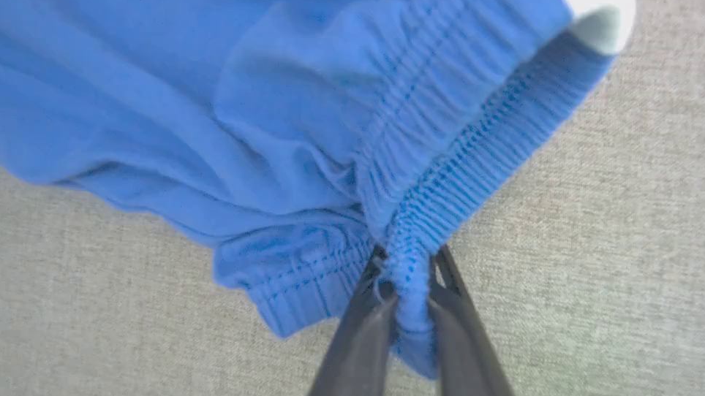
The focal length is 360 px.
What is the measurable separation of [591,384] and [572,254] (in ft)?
0.13

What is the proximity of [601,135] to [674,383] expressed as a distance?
77 millimetres

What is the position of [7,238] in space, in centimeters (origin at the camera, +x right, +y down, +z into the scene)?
(-14.6, 1.7, 16.7)

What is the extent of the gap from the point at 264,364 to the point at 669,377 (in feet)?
0.42

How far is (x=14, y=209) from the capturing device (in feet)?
0.55

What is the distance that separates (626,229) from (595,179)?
17 millimetres

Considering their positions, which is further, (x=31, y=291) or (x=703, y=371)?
(x=31, y=291)

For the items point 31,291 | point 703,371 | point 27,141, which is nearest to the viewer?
point 703,371

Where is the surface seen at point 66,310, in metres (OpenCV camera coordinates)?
(-0.115, 0.045, 0.157)

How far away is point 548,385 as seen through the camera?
0.10 m

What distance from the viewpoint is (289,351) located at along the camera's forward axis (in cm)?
12.8

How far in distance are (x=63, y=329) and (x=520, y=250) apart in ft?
0.59

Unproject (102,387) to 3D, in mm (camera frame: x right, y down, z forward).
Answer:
(-98, 75, 151)

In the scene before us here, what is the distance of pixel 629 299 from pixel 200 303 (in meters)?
0.14

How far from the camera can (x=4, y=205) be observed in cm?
16.8

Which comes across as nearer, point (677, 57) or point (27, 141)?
point (677, 57)

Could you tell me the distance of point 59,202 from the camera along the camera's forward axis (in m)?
0.16

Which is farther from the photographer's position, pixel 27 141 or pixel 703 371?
pixel 27 141

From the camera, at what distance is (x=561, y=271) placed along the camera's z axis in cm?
10.3

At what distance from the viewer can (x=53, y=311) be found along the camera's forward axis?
159mm

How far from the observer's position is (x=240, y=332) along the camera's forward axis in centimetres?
13.3

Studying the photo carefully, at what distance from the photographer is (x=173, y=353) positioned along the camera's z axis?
141 millimetres

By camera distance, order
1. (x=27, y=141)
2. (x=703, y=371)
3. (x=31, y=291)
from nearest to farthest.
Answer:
(x=703, y=371), (x=27, y=141), (x=31, y=291)
